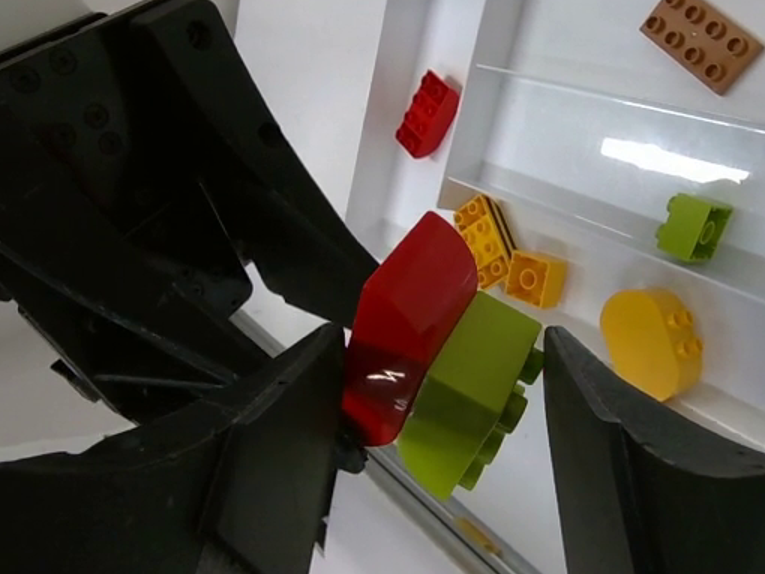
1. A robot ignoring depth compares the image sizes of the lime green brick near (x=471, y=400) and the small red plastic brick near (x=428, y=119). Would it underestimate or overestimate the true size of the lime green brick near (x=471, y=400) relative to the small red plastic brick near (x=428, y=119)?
overestimate
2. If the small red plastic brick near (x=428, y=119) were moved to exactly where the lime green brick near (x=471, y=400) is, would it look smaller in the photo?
no
